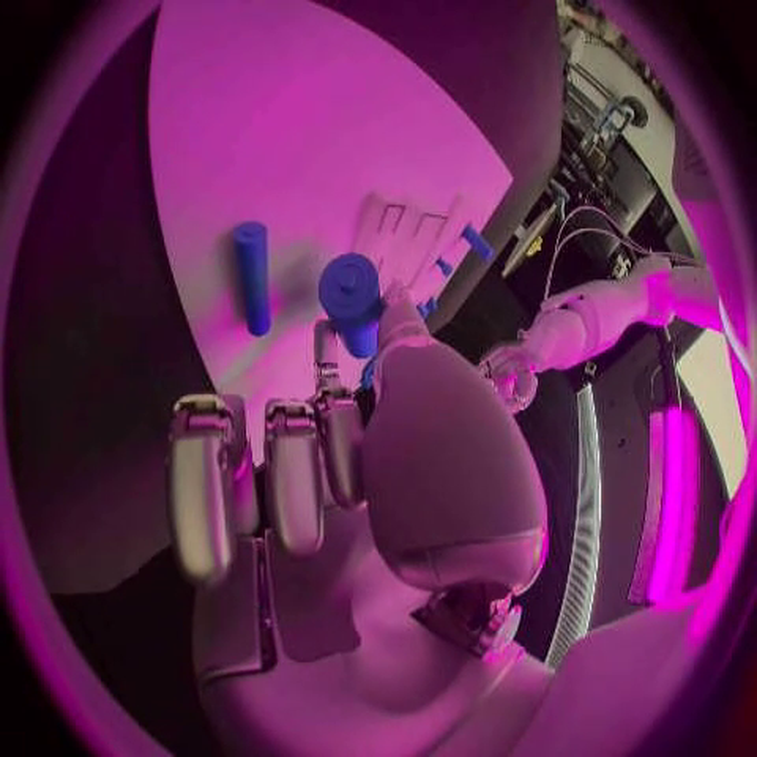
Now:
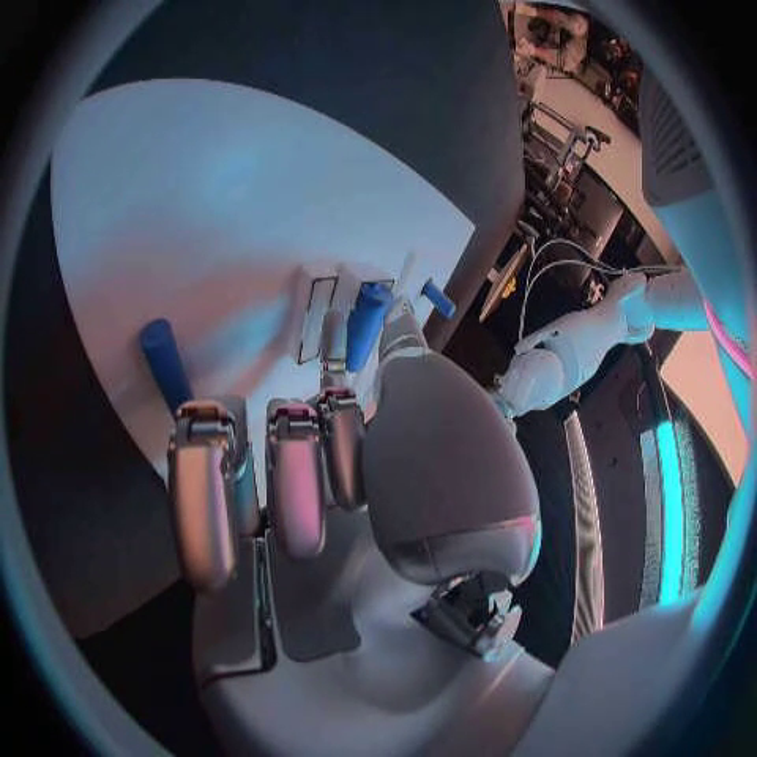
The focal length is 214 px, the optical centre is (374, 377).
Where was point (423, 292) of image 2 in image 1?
[463, 235]
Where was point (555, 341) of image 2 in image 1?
[580, 304]
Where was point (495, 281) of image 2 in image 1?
[522, 238]
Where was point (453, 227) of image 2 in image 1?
[493, 176]
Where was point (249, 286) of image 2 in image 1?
[330, 203]
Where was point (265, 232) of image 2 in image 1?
[351, 155]
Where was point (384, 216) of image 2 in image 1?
[442, 158]
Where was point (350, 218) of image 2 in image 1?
[417, 155]
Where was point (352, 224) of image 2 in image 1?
[418, 161]
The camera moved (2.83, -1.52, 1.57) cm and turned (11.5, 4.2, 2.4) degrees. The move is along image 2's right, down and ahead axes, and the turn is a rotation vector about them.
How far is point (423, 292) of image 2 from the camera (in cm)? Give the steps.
Match in image 1: (463, 235)
Lens distortion: too large to triangulate
Depth by eye ≈ 23.9 cm
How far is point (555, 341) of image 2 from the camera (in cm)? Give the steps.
Match in image 1: (580, 304)
Lens distortion: too large to triangulate
Depth by eye ≈ 30.1 cm
